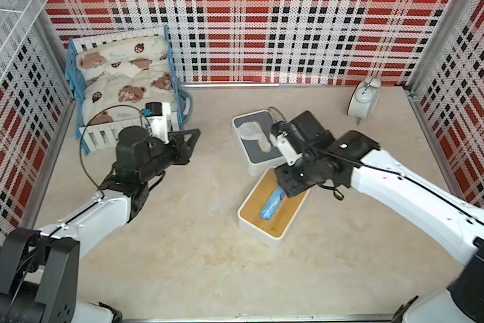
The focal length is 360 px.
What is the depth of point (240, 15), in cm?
108.9
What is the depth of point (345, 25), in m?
1.111
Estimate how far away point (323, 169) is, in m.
0.583
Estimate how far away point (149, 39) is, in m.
1.097
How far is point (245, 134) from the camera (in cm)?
101.0
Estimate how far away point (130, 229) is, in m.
0.915
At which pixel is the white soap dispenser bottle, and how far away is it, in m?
(364, 98), 1.047 m
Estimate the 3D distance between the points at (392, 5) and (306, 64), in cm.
31.4
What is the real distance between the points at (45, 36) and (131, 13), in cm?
26.1
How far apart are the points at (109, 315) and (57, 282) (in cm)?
25.9
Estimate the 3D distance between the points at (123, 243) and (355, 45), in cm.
90.4
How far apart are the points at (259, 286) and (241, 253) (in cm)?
8.8
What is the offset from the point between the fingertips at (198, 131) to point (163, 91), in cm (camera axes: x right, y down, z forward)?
-12.6, -11.6, 24.3
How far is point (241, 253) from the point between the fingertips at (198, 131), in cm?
31.8
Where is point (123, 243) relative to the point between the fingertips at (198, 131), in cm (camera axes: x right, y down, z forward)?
-18.8, 27.7, 3.9
